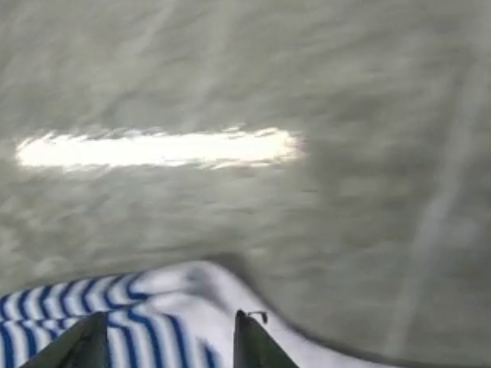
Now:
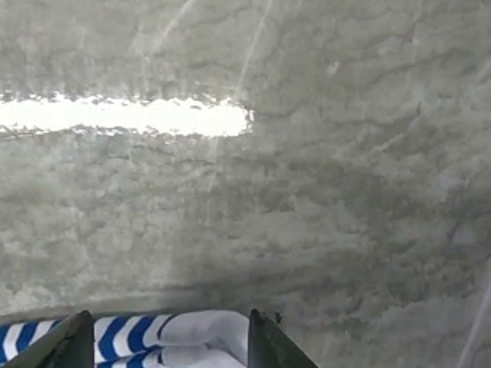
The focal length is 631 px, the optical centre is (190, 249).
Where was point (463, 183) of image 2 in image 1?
[393, 142]
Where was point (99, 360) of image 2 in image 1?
[106, 310]
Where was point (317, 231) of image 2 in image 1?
[278, 192]
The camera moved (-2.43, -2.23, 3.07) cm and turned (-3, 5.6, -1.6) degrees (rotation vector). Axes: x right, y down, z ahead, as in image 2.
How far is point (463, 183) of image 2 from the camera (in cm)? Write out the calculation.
In image 1: (393, 142)
Lens distortion: small
Corrected for the turn = (393, 142) rotated by (3, -5.6, 1.6) degrees = (332, 116)
Shift in x = 332 - 463 = -131 px
Pixels from centre = 332 - 190 = 142 px
Depth = (focal length * move right - pixels from centre * move ahead) / shift = (631 * (-2.43) - 142 * 3.07) / (-131) = (-1533.33 - 435.94) / (-131) = -1969.27 / (-131) = 15.0 cm
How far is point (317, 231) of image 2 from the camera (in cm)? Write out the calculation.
In image 1: (278, 192)
Lens distortion: small
Corrected for the turn = (278, 192) rotated by (3, -5.6, 1.6) degrees = (218, 161)
Shift in x = 218 - 317 = -99 px
Pixels from centre = 218 - 190 = 28 px
Depth = (focal length * move right - pixels from centre * move ahead) / shift = (631 * (-2.43) - 28 * 3.07) / (-99) = (-1533.33 - 85.96) / (-99) = -1619.29 / (-99) = 16.4 cm
